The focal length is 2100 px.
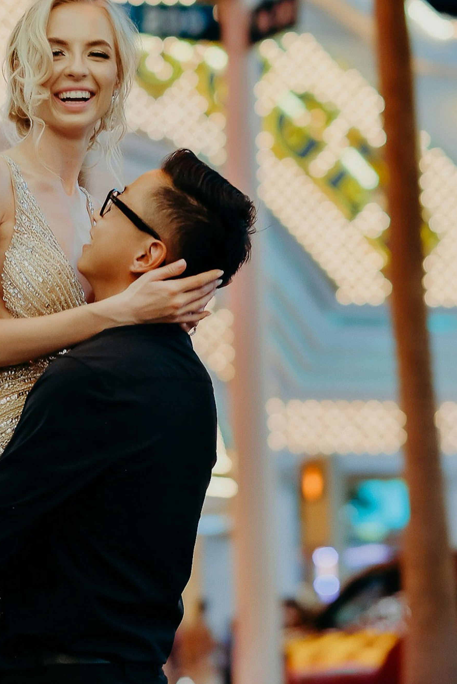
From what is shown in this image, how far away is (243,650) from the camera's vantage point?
57.7 feet

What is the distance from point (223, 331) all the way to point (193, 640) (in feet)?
12.9

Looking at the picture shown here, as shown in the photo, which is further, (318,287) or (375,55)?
(318,287)

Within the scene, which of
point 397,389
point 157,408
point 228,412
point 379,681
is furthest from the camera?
point 228,412

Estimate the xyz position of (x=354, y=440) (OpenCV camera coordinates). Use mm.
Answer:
(1671, 1300, 27984)

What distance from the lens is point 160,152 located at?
84.7 feet

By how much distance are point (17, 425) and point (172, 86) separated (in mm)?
22405

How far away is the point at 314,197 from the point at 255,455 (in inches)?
410

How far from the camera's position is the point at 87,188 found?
4.43 metres

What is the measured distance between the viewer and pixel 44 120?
426 centimetres

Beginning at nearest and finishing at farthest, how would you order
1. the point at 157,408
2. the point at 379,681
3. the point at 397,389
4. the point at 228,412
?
the point at 157,408
the point at 379,681
the point at 397,389
the point at 228,412

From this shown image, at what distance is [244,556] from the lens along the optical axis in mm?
17491

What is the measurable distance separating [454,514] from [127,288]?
2556 cm

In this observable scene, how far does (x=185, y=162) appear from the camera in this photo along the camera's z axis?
3753 mm

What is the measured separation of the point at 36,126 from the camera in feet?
13.9

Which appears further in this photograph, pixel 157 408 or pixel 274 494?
pixel 274 494

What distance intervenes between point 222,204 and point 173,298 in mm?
207

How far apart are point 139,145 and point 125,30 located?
21.4 m

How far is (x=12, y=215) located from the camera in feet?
13.5

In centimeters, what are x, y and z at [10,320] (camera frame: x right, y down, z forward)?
(-41, -4, 391)

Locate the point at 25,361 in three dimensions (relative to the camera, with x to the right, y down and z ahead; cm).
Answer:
(-38, 4, 394)

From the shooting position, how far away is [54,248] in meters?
4.09
